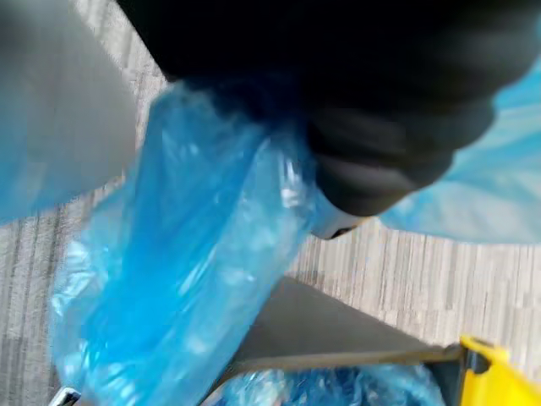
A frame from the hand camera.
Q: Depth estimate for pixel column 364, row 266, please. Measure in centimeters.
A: about 71 cm
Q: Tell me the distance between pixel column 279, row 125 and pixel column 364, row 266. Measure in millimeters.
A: about 712 mm
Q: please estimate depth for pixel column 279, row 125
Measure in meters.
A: about 0.07 m
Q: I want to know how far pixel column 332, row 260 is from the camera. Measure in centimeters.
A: about 67 cm
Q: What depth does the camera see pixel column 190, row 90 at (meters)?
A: about 0.07 m
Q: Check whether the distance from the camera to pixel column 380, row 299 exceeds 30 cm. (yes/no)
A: yes
